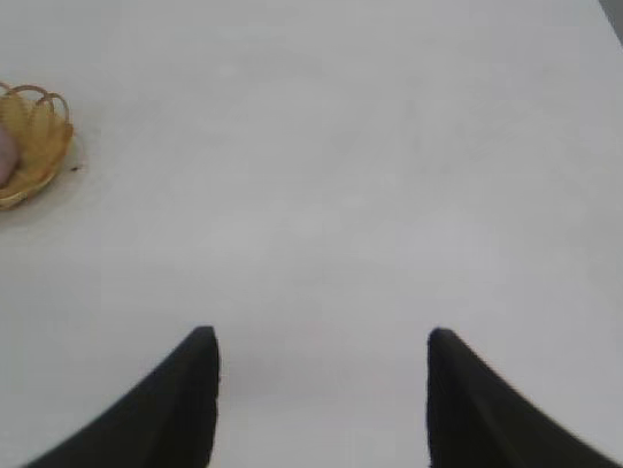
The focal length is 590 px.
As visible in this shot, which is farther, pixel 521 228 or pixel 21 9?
pixel 21 9

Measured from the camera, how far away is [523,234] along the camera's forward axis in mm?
429

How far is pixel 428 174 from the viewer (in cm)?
46.5

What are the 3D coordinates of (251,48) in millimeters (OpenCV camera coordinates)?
(-58, -178, 565)

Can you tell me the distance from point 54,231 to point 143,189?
2.72 inches

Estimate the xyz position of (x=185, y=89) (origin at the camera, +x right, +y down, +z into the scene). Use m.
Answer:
(-0.113, -0.130, 0.529)

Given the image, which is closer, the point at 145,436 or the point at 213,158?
the point at 145,436

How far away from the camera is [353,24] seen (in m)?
0.588

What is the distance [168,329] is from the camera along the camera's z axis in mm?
383

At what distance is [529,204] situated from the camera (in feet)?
1.464

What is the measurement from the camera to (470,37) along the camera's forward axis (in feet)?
1.885

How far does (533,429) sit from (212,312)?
0.322m

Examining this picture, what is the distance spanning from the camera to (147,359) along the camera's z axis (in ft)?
1.216

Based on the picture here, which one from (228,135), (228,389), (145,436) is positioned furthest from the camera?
(228,135)

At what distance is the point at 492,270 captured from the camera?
1.342 feet

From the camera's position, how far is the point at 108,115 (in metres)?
0.509

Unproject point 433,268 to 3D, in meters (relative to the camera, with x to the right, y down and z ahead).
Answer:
(0.085, 0.024, 0.410)

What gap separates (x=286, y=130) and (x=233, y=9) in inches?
7.41

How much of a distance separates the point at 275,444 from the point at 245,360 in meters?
0.055

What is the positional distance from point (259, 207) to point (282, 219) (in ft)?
0.069

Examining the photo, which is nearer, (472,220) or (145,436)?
(145,436)

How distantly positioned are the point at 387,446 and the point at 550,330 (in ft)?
0.435

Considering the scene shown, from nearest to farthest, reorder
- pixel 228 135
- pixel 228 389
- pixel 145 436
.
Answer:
pixel 145 436
pixel 228 389
pixel 228 135
